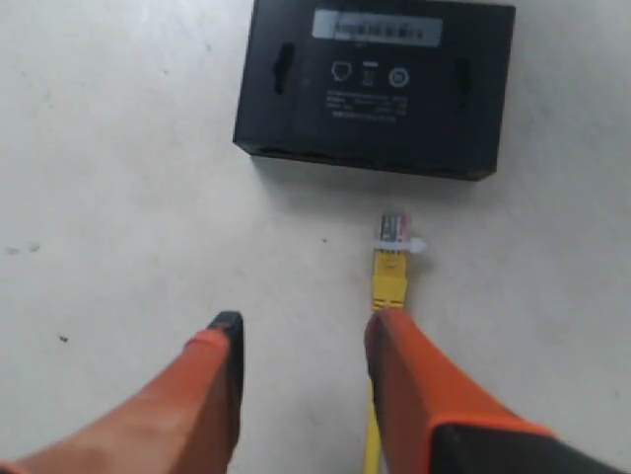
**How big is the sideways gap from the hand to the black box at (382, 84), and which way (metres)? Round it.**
Right 0.02 m

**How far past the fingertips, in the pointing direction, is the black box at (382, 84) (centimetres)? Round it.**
5 cm

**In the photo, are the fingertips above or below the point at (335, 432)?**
Above

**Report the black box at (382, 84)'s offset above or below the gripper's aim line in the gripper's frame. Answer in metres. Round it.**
Up 0.06 m

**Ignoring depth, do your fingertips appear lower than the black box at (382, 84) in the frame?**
Yes

